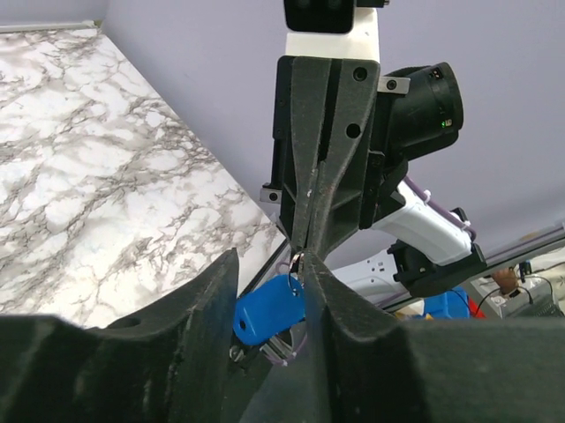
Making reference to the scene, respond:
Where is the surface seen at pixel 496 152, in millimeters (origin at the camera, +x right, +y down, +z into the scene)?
(416, -124, 674)

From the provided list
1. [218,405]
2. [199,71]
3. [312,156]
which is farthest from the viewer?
[199,71]

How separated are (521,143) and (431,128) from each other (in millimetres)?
502

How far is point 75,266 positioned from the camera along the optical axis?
559mm

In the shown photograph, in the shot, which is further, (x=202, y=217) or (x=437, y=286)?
(x=202, y=217)

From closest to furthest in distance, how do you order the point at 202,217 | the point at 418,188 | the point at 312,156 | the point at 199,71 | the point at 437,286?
the point at 312,156 → the point at 418,188 → the point at 437,286 → the point at 202,217 → the point at 199,71

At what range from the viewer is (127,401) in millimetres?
54

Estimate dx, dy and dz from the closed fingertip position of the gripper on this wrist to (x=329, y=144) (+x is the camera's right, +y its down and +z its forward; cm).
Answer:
(3.0, -5.7, 3.6)

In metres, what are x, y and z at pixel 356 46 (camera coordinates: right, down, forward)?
(0.042, -0.101, 0.203)

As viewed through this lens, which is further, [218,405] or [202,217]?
[202,217]

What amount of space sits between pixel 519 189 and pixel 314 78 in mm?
670

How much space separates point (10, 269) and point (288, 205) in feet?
1.647

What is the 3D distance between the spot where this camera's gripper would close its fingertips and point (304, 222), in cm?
2.7

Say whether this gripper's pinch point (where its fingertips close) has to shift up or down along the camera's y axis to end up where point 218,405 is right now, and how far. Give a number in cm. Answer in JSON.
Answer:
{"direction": "down", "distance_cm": 4.1}

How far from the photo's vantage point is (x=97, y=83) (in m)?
0.768

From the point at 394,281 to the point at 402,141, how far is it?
307 millimetres

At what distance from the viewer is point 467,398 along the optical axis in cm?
2.9

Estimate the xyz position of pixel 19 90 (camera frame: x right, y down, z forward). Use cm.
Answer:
(-49.9, -23.6, 64.4)

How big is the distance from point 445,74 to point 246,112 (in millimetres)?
629

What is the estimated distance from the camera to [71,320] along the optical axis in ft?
1.701

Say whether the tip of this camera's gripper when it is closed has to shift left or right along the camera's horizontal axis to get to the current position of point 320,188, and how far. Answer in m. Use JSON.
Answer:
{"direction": "right", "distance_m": 0.024}

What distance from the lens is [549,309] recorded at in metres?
0.778

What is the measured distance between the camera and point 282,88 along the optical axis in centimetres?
21.1

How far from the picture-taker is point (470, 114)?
66.1 centimetres

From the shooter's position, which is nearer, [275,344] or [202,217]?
[275,344]

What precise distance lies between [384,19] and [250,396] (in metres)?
0.751

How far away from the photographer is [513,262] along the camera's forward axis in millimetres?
708
